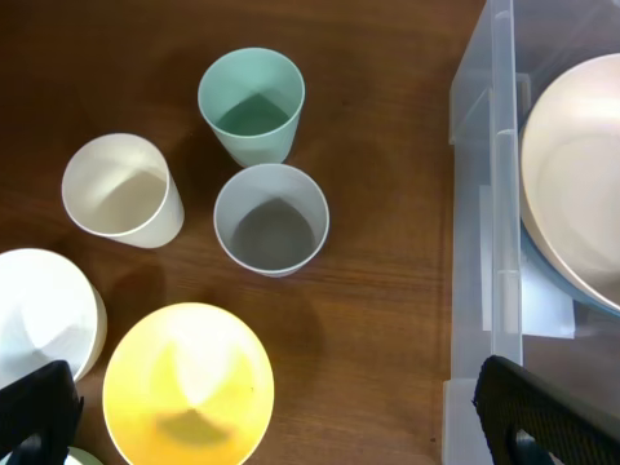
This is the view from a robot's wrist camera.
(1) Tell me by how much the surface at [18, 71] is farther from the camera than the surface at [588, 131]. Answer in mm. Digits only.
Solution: 55
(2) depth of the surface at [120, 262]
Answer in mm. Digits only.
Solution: 355
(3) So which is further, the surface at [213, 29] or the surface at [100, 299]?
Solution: surface at [213, 29]
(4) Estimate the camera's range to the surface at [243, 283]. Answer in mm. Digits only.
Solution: 353
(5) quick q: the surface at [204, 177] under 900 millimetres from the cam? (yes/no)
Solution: yes
